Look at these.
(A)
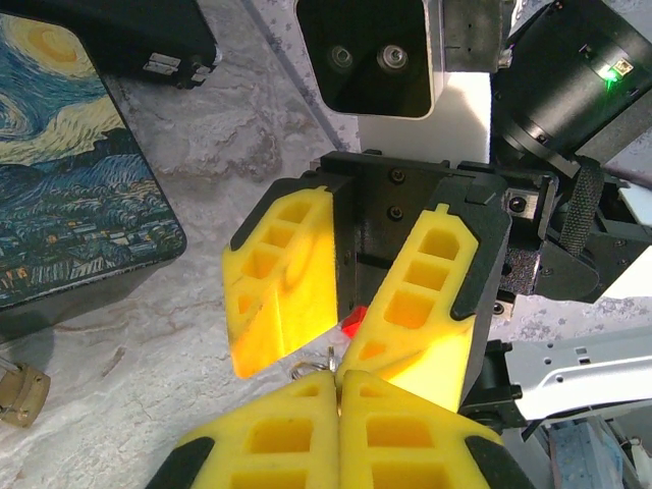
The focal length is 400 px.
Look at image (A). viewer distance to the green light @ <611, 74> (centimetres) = 16.1
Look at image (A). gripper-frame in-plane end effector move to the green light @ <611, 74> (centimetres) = right 11.2 and up 6.5
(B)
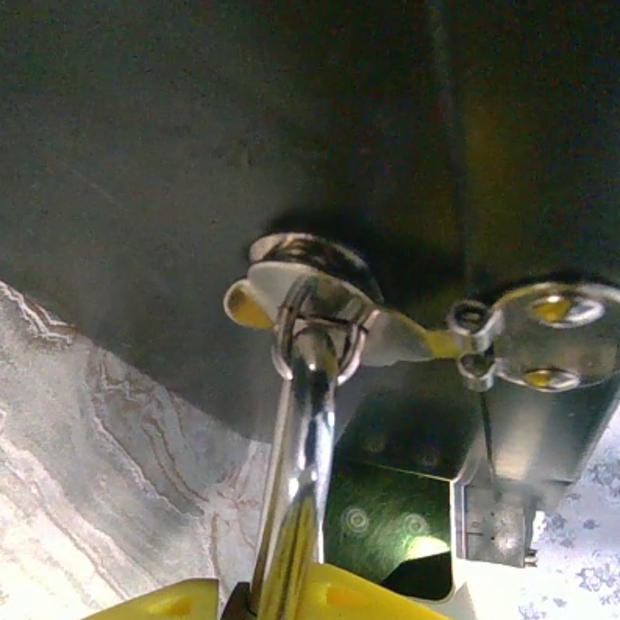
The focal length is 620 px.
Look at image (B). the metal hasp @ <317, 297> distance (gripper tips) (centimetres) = 4.9
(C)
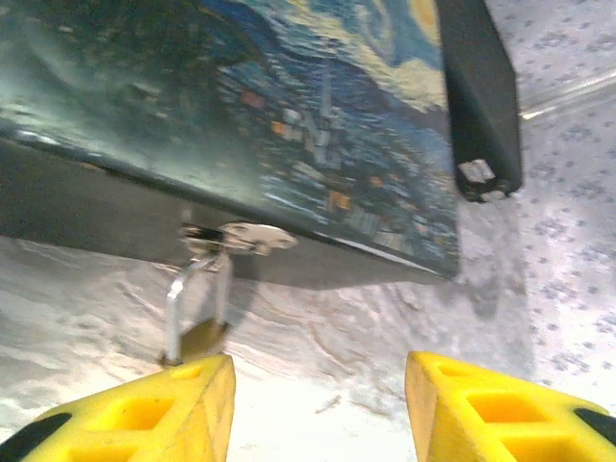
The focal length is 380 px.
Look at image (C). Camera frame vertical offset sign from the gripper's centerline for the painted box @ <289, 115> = up
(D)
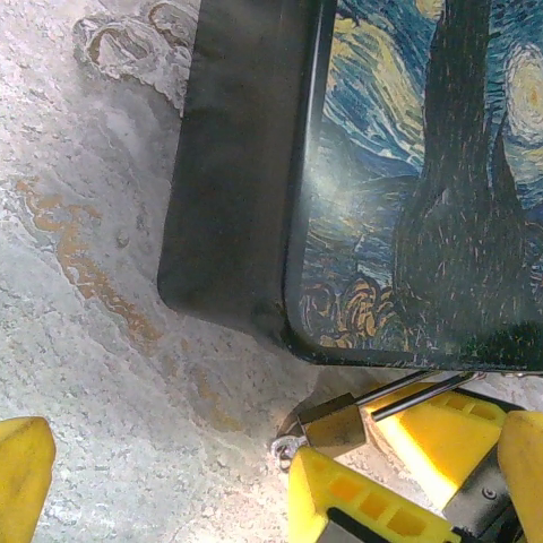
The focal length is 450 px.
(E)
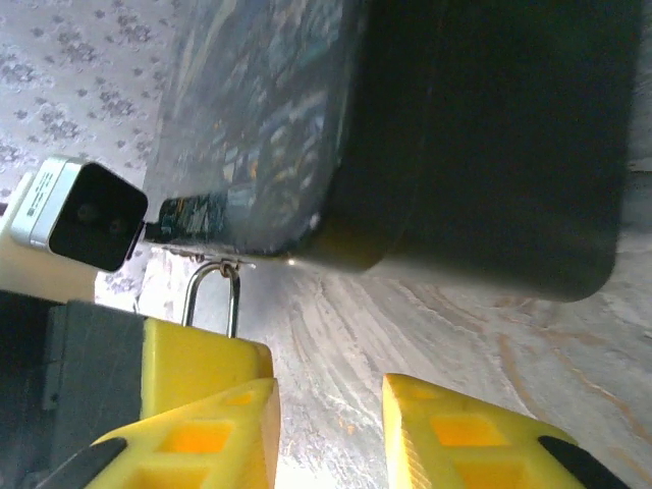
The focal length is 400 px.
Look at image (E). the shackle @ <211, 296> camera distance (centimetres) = 36.7
